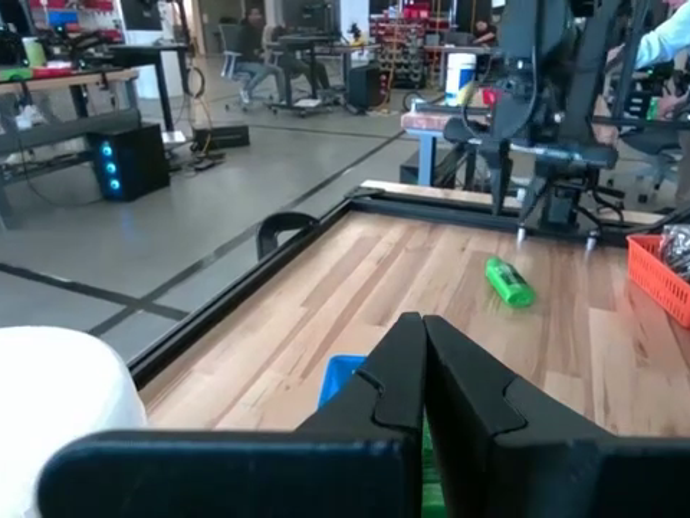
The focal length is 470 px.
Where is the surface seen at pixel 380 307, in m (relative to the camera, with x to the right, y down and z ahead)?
(0.045, 0.060, 0.580)

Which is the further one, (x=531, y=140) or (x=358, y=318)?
(x=358, y=318)

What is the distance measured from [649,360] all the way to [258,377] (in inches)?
16.07

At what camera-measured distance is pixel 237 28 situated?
5207 mm

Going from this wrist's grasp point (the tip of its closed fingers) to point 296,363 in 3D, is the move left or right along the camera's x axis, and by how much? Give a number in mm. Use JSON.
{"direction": "left", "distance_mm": 67}

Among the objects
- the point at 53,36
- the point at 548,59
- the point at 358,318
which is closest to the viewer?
the point at 548,59

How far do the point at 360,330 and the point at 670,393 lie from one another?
32.1 centimetres

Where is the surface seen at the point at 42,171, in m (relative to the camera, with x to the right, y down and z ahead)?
(-2.205, -0.635, 3.548)

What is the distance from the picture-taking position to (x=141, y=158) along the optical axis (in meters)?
3.743

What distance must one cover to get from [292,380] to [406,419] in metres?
0.420

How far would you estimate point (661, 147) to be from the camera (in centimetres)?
343.8

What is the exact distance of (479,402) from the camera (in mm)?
64

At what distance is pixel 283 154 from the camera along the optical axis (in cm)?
493.5

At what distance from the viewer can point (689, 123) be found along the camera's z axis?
5.240ft

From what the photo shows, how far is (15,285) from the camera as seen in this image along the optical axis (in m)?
2.522

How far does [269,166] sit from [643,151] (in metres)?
3.248

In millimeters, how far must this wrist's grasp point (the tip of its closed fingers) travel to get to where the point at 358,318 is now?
456

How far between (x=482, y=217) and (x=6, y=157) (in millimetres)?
3712

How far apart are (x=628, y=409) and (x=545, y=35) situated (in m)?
0.356

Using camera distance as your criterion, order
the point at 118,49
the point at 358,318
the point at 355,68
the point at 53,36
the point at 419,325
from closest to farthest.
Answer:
the point at 419,325 < the point at 358,318 < the point at 53,36 < the point at 118,49 < the point at 355,68

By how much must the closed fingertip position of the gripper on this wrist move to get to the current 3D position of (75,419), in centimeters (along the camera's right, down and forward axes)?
(-9.4, 2.5, 2.8)

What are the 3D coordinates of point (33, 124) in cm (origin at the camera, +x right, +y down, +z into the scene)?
(-223.3, -96.7, 349.9)

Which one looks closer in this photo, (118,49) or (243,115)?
(118,49)

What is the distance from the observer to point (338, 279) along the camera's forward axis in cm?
64.9

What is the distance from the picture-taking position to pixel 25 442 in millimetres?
127

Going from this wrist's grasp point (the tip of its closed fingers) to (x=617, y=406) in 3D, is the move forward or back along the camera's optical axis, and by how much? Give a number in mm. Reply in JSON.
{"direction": "forward", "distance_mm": 302}

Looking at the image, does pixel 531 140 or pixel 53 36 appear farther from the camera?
pixel 53 36
